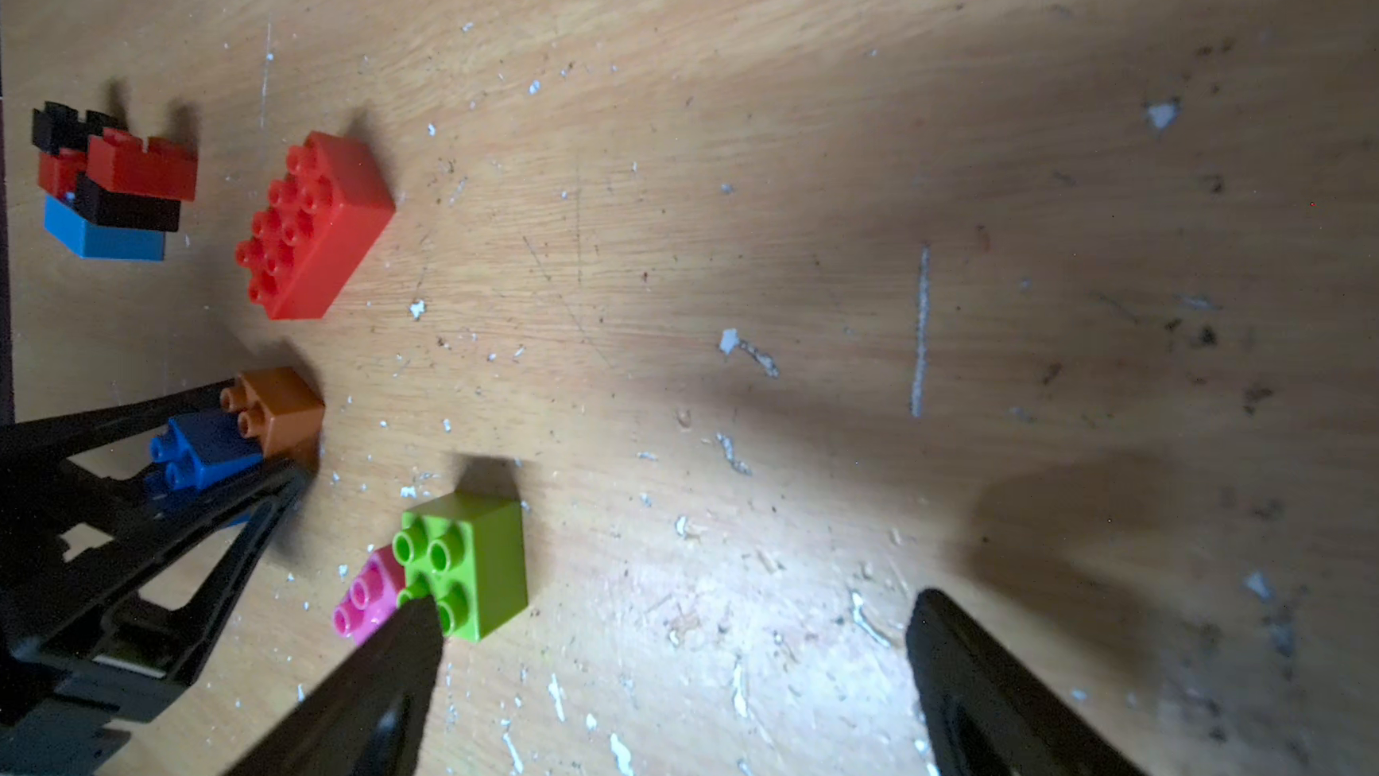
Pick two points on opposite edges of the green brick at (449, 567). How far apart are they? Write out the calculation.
Physical size ≈ 3.6 cm
Edges: (404, 571), (523, 562)
Size in pixels = √((523 - 404)² + (571 - 562)²) = 119 px
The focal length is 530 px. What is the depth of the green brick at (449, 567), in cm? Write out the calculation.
Distance = focal length × physical size / size in pixels = 530 × 3.6 / 119 = 16.0 cm
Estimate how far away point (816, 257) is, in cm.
11.9
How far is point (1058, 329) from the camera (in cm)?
9.7
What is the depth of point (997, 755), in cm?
7.5
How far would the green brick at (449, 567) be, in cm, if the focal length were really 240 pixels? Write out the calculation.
Distance = focal length × physical size / size in pixels = 240 × 3.6 / 119 = 7.3 cm
